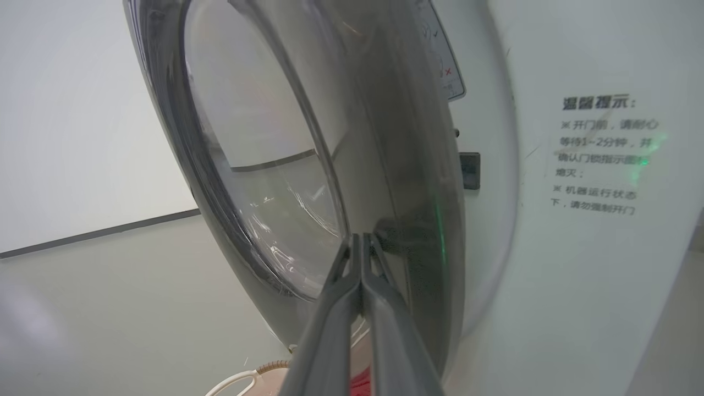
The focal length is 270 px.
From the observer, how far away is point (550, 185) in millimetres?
136

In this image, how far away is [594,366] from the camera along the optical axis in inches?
5.91

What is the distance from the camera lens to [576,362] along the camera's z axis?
6.19 inches

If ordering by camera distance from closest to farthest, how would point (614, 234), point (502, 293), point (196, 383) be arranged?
point (614, 234) → point (502, 293) → point (196, 383)

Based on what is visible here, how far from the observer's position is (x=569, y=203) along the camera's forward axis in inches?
5.01

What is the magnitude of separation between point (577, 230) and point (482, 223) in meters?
0.056

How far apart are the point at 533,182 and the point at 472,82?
64mm

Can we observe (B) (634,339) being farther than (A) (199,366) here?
No

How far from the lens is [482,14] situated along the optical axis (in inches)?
5.01

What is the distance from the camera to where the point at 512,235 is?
0.545 ft

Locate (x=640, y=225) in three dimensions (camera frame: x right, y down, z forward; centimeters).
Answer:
(12.0, 0.2, 10.8)

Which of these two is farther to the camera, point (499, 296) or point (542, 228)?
point (499, 296)

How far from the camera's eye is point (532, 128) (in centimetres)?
13.4

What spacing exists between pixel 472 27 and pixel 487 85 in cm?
2.9

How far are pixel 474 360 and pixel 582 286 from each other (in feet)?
0.403

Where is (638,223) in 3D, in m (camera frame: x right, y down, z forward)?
(0.120, 0.001, 0.108)

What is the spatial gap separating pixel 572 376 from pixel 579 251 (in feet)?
0.309

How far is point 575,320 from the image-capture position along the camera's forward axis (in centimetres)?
14.6

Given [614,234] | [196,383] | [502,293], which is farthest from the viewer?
[196,383]

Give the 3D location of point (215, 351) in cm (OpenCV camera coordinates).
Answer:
(-37.4, 35.6, 72.4)

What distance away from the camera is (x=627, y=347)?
0.133 metres

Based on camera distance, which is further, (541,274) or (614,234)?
(541,274)
